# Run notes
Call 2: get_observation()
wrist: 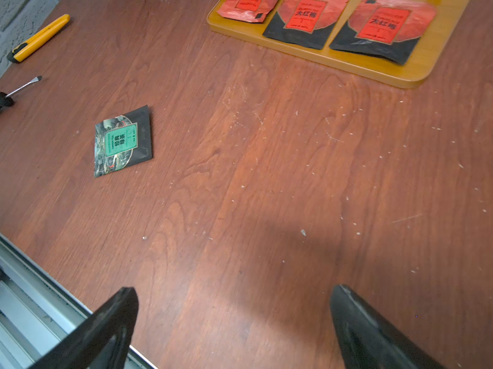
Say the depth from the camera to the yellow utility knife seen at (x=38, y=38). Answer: 40.7cm
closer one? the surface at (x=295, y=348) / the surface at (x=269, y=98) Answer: the surface at (x=295, y=348)
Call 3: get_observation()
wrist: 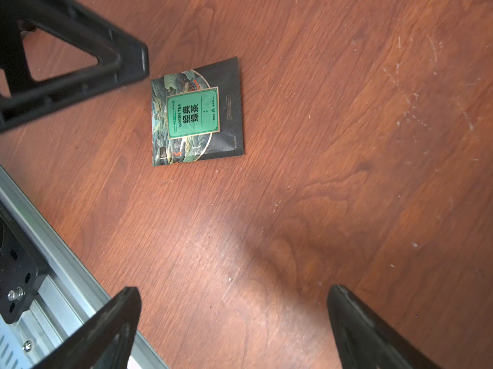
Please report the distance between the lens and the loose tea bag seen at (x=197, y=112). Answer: 18.2cm
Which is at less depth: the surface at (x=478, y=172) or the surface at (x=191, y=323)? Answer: the surface at (x=478, y=172)
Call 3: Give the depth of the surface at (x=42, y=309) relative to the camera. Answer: 20.4cm
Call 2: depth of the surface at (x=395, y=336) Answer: 6.8cm
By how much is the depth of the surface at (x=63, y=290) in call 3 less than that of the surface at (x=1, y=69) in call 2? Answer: 25.8cm
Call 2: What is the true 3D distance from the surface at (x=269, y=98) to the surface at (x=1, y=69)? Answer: 66.9cm
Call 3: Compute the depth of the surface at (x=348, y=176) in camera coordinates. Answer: 15.2cm
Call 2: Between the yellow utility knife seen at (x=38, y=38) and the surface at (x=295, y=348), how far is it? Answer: 67.6cm
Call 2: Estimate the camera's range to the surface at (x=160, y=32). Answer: 34.6cm
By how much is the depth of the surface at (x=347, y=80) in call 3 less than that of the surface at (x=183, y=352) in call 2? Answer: 3.1cm
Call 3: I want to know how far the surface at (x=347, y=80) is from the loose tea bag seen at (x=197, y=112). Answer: 12.2cm
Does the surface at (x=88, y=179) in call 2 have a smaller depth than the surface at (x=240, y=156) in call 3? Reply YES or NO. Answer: NO
